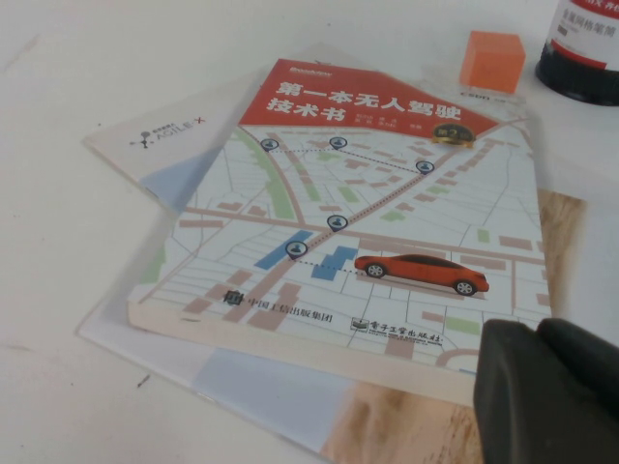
Work out how far the point at (4,208) is from the camera's viewpoint. No need to be exact.
13 in

Guess how far the point at (449,204) is from the lens. No need to be exact.
13 in

When you look at this picture and think about how far things are from the camera, which would you say is nearer, the point at (457,264) or the point at (166,438)?
the point at (166,438)

i need the depth for the point at (370,413)
No need to be exact.
9 in

Distance between the point at (166,438) and the point at (457,264) please
No need to be exact.
6 in

What depth would a depth sensor at the camera report for the point at (418,311)? No need to be exact.
10 in

distance camera the point at (391,272)
No need to be exact.
11 in

How far is the point at (391,272) from the point at (4,208)? No need to be exact.
9 in

